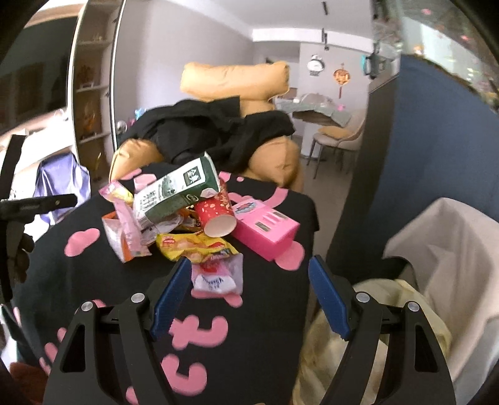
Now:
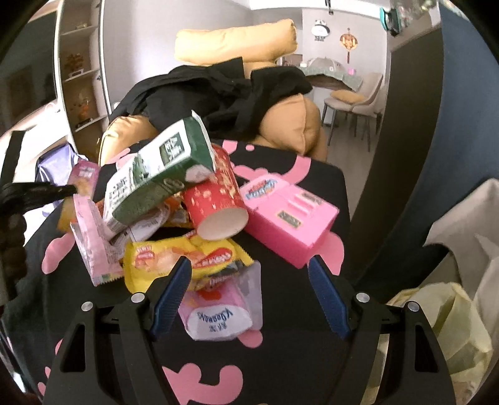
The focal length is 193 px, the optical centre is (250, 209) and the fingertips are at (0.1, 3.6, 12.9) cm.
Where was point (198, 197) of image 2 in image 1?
[206, 207]
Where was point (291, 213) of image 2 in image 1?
[264, 223]
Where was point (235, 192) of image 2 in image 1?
[229, 207]
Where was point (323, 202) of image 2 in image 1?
[288, 218]
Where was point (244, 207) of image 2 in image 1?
[234, 216]
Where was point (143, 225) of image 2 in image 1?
[165, 224]
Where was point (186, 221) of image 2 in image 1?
[193, 226]
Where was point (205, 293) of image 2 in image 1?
[206, 269]
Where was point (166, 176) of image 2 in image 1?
[188, 192]
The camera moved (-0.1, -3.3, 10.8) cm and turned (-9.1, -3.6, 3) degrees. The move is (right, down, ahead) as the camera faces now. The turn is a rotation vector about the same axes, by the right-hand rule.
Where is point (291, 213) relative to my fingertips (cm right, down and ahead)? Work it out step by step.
In image 1: (264, 223)
Lens distortion: small
Corrected for the turn = (264, 223) rotated by (9.1, 3.6, -3) degrees = (276, 191)
Shift in y = 191 − 213 = -22 px
Pixels from centre = 191 − 209 = -18 px
Depth = (focal length × move down − pixels from centre × move ahead) ÷ shift = (193 × (-3.3) − (-18) × 10.8) ÷ (-22) = (-636.9 − (-194.4)) ÷ (-22) = -442.5 ÷ (-22) = 20.1 cm
Right of the camera = (x − centre x) × depth ÷ focal length = (291 − 250) × 20.1 ÷ 193 = 4.3 cm
Down from the camera = (y − centre y) × depth ÷ focal length = (213 − 209) × 20.1 ÷ 193 = 0.4 cm
From the fingertips = (right, down, depth) − fingertips = (4.3, 0.4, 20.1) − (0.1, 3.6, 12.9) = (4.2, -3.2, 7.2) cm
Is that point where the fingertips would close? no
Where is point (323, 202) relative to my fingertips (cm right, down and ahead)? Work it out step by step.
In image 1: (288, 218)
Lens distortion: too large to triangulate
Depth by eye ≈ 21.5 cm
Right of the camera ≈ 8.6 cm
Down from the camera ≈ -0.8 cm
From the fingertips = (right, down, depth) − fingertips = (8.6, -0.8, 21.5) − (0.1, 3.6, 12.9) = (8.5, -4.4, 8.6) cm
Is that point where the fingertips would close? no
